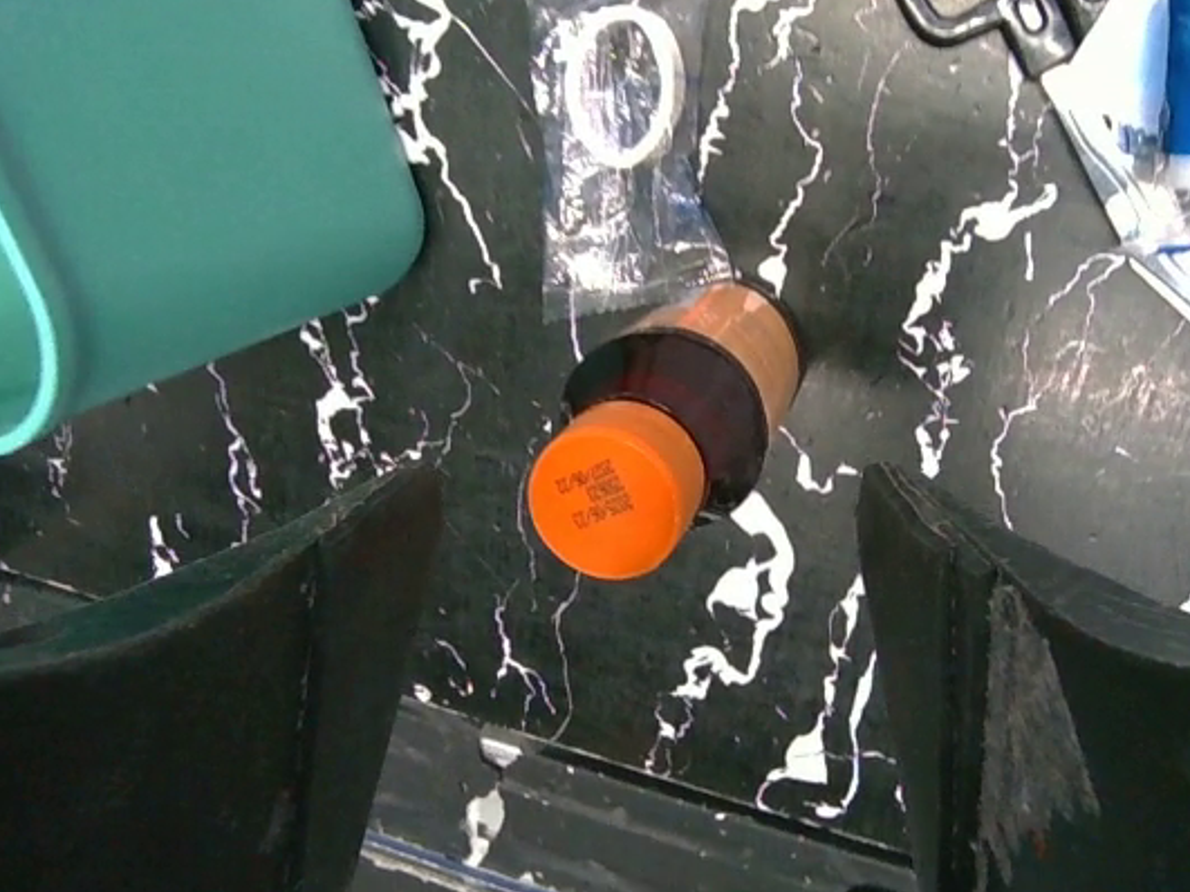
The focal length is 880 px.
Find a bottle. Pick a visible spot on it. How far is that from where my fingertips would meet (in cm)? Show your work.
Where the fingertips would meet: pixel (648, 477), depth ≈ 14.9 cm
Bottle: pixel (677, 404), depth ≈ 16.5 cm
Ahead = object depth - fingertip depth = 16.5 - 14.9 = 1.6 cm
Right of the fingertips ≈ 0.5 cm
Down from the fingertips ≈ -1.2 cm
Total distance = √(ahead² + right² + down²) = √(1.6² + 0.5² + (-1.2)²) = 2.1 cm
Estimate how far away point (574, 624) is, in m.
0.283
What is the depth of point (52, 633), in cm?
7.8
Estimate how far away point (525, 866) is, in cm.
32.4
